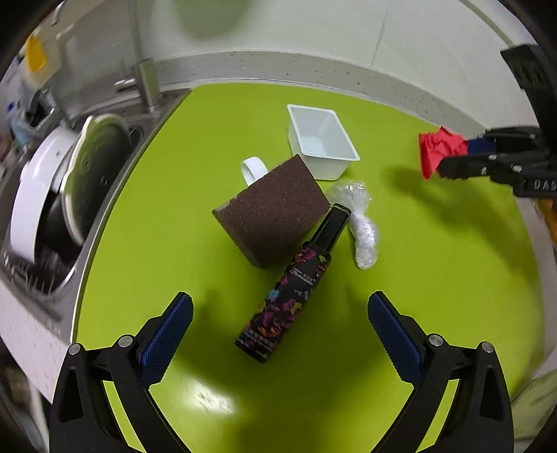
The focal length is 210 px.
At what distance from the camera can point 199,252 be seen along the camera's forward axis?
0.155 metres

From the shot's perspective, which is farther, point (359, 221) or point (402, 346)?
point (359, 221)

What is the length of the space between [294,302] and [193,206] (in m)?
0.118

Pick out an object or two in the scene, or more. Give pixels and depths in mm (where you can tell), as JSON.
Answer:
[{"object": "dark floral bottle", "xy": [293, 289], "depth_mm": 126}, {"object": "brown sponge", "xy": [271, 212], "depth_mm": 136}, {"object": "white plastic tray", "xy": [321, 143], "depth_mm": 218}, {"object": "crumpled clear plastic wrap", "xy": [360, 226]}, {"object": "white cap", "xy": [252, 168], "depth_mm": 158}]

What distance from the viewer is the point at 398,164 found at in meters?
0.228

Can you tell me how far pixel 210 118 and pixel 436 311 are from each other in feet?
1.092

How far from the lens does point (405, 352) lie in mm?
65

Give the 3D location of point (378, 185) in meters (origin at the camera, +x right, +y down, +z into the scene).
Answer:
(0.103, -0.052, 0.204)

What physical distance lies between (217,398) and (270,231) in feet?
0.393

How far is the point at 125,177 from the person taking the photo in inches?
7.18

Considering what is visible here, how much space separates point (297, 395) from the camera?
0.113 metres

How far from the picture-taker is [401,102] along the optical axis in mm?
308

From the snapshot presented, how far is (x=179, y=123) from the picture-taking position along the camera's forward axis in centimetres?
23.2

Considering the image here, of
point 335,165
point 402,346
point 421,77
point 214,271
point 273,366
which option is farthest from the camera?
point 421,77

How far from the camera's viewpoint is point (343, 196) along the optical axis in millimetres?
158

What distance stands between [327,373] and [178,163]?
23.1cm

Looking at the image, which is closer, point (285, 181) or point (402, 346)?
point (402, 346)

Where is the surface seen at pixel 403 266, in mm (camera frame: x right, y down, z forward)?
(108, 27, 163)
